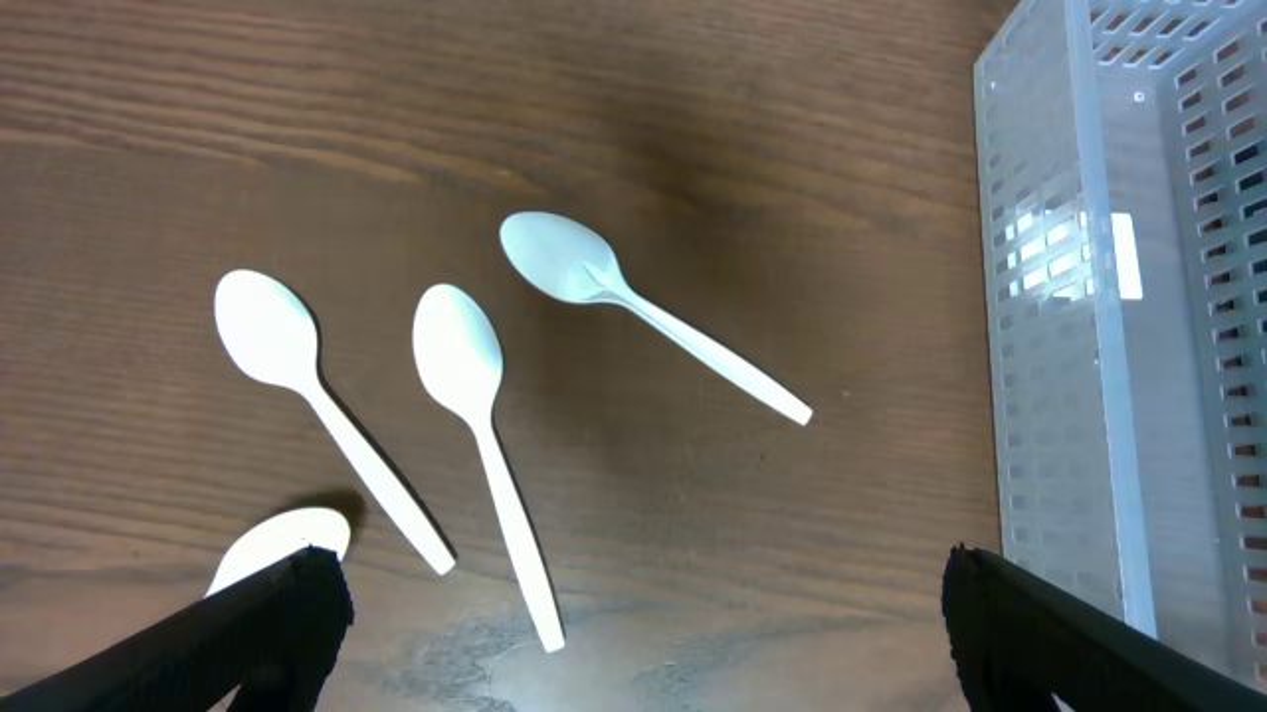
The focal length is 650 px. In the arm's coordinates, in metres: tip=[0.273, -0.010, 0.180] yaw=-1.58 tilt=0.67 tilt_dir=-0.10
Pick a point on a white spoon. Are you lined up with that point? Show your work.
White spoon: pixel (456, 337)
Where the gripper would land if lowered vertically: (604, 526)
Error right in the picture ≈ -0.068 m
Error up in the picture ≈ 0.082 m
Picture right, in the arm's axes = (cos(yaw), sin(yaw)) = (cos(-1.58), sin(-1.58)) = (-0.009, -1.000)
Picture up, in the arm's axes = (-sin(yaw), cos(yaw)) = (1.000, -0.009)
Move = error right · picture right + error up · picture up = -0.068 · (-0.009, -1.000) + 0.082 · (1.000, -0.009) = (0.083, 0.067) m
Goal = tip + move = (0.273, -0.010) + (0.083, 0.067) = (0.356, 0.057) m
Distance to move = √(0.083² + 0.067²) = 0.107 m
Lined up (within 0.02 m)? 0.107 ≥ 0.02, so no
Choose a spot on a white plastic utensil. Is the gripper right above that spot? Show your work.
White plastic utensil: pixel (266, 325)
Where the gripper would land if lowered vertically: (604, 526)
Error right in the picture ≈ -0.154 m
Error up in the picture ≈ 0.087 m
Picture right, in the arm's axes = (cos(yaw), sin(yaw)) = (cos(-1.58), sin(-1.58)) = (-0.009, -1.000)
Picture up, in the arm's axes = (-sin(yaw), cos(yaw)) = (1.000, -0.009)
Move = error right · picture right + error up · picture up = -0.154 · (-0.009, -1.000) + 0.087 · (1.000, -0.009) = (0.088, 0.153) m
Goal = tip + move = (0.273, -0.010) + (0.088, 0.153) = (0.361, 0.143) m
Distance to move = √(0.088² + 0.153²) = 0.177 m
Lined up (within 0.02 m)? 0.177 ≥ 0.02, so no
